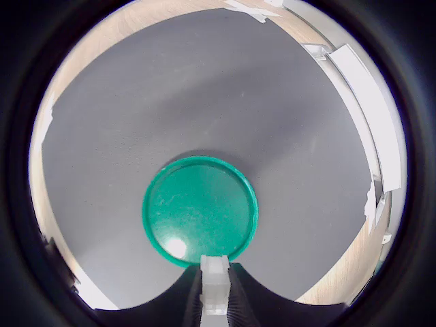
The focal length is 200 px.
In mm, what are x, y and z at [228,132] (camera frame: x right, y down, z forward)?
(7, -29, 151)

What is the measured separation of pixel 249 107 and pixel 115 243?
0.165 metres

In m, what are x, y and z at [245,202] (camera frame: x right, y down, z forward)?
(0.019, 0.025, 0.145)

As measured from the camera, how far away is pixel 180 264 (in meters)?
0.128

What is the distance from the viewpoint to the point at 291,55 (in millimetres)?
174

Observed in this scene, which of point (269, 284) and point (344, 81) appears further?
point (344, 81)

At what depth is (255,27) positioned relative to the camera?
0.562ft

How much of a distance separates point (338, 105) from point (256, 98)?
12.5cm

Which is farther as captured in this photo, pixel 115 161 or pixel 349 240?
pixel 349 240

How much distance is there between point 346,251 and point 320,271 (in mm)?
55

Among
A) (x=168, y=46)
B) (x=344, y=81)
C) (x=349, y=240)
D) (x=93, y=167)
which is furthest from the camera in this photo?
(x=344, y=81)

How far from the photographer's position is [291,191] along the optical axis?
0.156 m

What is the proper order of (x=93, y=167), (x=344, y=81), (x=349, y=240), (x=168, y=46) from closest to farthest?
(x=93, y=167)
(x=168, y=46)
(x=349, y=240)
(x=344, y=81)

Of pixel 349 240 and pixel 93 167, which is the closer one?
pixel 93 167

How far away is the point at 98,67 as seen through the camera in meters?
0.132

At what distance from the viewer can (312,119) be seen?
0.168m

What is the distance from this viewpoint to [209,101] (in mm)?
151

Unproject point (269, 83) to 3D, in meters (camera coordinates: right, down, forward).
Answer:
(0.048, -0.082, 0.163)

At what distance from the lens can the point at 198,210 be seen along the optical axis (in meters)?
0.139

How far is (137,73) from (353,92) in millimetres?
338

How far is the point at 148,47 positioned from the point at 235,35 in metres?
0.101

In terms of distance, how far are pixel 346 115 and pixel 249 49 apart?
14.9cm

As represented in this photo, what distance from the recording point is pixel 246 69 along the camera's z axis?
0.160m
